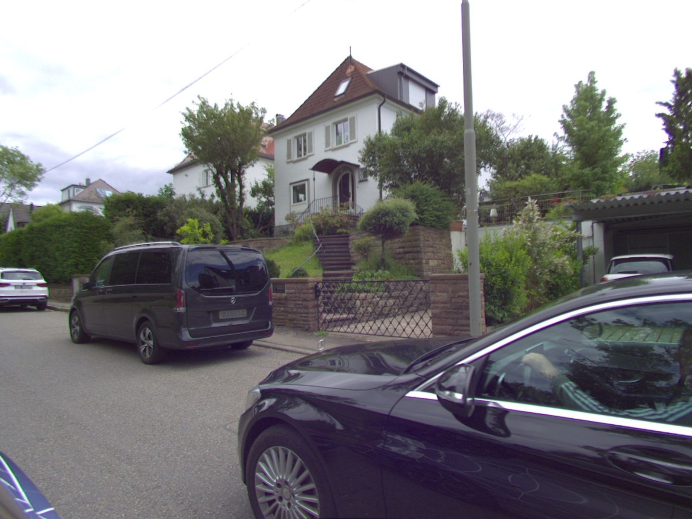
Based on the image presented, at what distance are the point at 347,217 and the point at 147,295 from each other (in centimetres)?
1414

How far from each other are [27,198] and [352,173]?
1850 inches

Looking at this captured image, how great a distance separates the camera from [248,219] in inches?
1088

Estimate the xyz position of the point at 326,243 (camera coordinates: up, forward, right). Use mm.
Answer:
(629, 17131, -763)

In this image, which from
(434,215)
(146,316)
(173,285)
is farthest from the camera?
(434,215)

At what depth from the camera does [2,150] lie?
48771 mm

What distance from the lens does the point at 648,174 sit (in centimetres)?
2475

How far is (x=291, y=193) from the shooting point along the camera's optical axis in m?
25.3

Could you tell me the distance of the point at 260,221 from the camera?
28355 mm

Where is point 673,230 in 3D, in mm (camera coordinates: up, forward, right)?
(988, 14780, 11351)

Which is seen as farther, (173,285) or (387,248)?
(387,248)

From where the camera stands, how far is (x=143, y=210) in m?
23.3

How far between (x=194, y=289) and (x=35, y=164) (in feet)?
177

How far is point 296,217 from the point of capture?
72.9 ft

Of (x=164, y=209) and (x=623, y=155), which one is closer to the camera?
(x=623, y=155)

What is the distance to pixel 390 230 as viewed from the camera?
12726 mm

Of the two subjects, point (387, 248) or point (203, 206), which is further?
point (203, 206)

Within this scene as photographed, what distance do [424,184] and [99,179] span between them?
55774 millimetres

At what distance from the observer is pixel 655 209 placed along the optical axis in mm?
10784

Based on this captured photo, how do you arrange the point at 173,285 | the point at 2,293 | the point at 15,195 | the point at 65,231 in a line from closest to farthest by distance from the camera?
the point at 173,285
the point at 2,293
the point at 65,231
the point at 15,195

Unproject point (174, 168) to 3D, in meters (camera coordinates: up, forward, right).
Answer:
(7.30, 35.92, -14.20)

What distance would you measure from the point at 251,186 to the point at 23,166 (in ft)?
114

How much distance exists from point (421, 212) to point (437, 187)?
38.7 inches
